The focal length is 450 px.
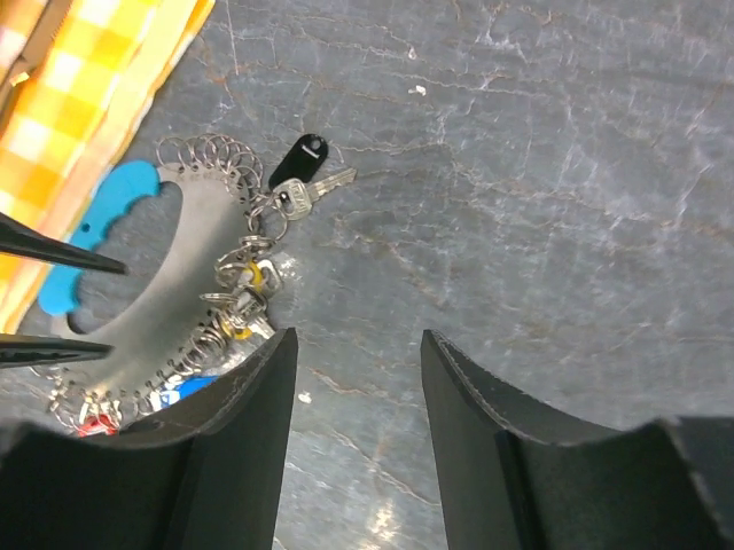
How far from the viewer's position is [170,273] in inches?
11.19

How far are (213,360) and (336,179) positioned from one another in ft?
0.443

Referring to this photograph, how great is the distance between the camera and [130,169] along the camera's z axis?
29.4 centimetres

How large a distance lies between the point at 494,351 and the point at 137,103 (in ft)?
0.917

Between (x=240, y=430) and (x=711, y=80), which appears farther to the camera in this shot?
(x=711, y=80)

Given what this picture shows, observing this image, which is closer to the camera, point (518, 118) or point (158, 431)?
point (158, 431)

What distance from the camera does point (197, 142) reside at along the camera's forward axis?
29.4cm

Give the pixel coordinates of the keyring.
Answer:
[172,270]

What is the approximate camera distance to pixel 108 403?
0.279 meters

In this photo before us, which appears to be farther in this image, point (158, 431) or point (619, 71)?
point (619, 71)

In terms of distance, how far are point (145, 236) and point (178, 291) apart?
0.144ft

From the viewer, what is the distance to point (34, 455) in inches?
1.42

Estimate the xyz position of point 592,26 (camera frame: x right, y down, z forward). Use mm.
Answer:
(141, -154, 275)

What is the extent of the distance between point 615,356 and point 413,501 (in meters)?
0.140

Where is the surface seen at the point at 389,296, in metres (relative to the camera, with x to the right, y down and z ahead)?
(0.015, 0.012, 0.268)

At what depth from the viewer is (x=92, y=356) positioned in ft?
0.577

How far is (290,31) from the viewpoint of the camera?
29.6cm

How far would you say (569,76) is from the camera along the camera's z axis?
27.2 centimetres
